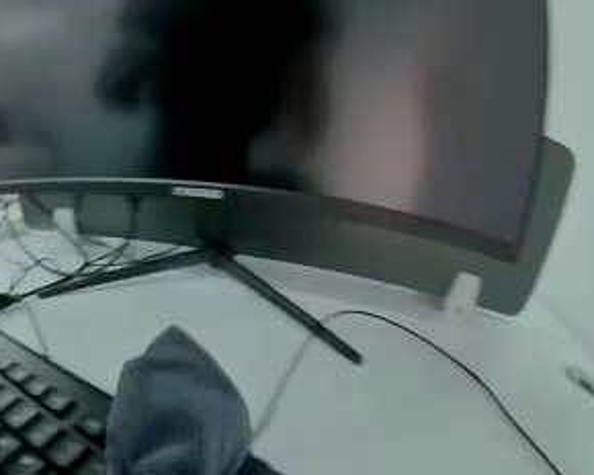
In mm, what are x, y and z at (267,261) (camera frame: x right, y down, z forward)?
(-39, 31, 428)

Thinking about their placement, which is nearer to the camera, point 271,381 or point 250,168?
point 271,381

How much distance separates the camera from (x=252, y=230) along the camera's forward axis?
0.42 metres

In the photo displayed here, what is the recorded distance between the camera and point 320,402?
202 millimetres

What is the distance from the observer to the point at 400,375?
25.6cm

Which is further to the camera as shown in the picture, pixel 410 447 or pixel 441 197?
pixel 441 197

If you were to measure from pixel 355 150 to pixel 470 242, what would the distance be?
0.448 feet

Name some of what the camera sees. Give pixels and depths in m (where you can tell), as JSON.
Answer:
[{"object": "thin black cable", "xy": [533, 441]}, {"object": "grey-blue cloth", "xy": [177, 404]}, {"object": "dark curved monitor", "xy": [252, 50], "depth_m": 0.264}]

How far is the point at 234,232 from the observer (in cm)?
42.4

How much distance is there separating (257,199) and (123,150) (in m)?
0.14

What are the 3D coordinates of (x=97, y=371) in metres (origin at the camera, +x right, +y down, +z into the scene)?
(-0.138, 0.091, 0.171)

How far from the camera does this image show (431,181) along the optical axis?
0.29m

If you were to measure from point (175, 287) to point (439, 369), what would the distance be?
0.910 feet

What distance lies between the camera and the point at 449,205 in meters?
0.30

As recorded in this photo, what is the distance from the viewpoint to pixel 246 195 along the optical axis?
289 mm

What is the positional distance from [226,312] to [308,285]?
0.411 ft

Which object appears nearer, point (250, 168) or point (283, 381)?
point (283, 381)

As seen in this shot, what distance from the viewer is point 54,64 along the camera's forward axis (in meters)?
0.25
